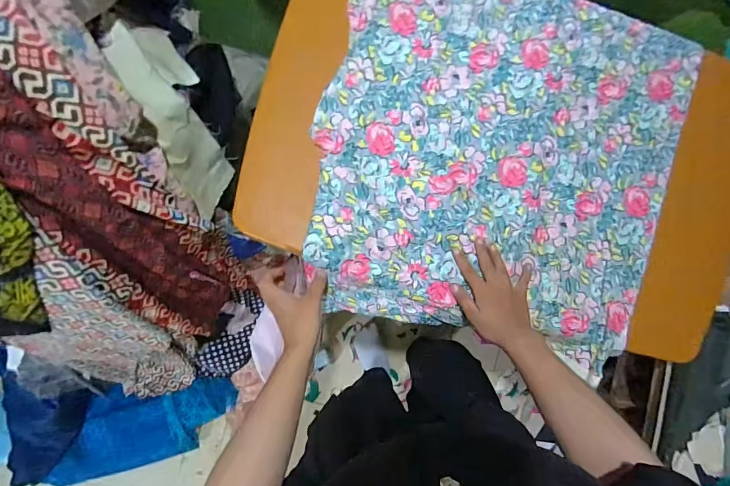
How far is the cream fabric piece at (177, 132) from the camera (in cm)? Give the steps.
Opposite edges: (116, 20), (218, 206)
Real size ≈ 38.1 cm
Size in the image = √((218 − 116)² + (206 − 20)²) = 212 px
Focal length ≈ 380 px
Depth = focal length × real size ÷ size in the image = 380 × 38.1 ÷ 212 = 68.3 cm
